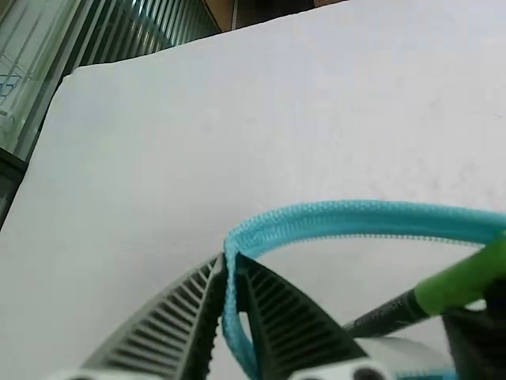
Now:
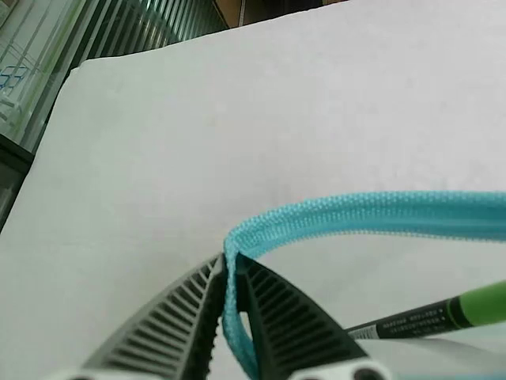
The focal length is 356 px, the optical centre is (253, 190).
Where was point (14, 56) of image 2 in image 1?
[6, 65]
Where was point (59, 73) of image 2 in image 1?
[52, 80]
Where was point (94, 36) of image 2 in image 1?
[86, 43]
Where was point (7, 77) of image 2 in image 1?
[1, 86]
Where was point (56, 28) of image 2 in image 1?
[48, 35]
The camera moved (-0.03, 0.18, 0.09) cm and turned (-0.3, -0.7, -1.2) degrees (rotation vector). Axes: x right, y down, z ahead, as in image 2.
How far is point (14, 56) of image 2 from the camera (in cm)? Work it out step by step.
Same point in image 1: (6, 65)
Lens distortion: small
Without the rotation = (6, 65) rotated by (0.3, 0.7, 1.2) degrees = (15, 59)
Disparity in y = 59 - 56 = 3 px, too small to triangulate
Depth by eye ≈ 51.5 cm
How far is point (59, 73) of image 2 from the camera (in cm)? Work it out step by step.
Same point in image 1: (52, 80)
Lens distortion: small
Without the rotation = (52, 80) rotated by (0.3, 0.7, 1.2) degrees = (60, 75)
Disparity in y = 75 - 73 = 2 px, too small to triangulate
Depth by eye ≈ 55.0 cm
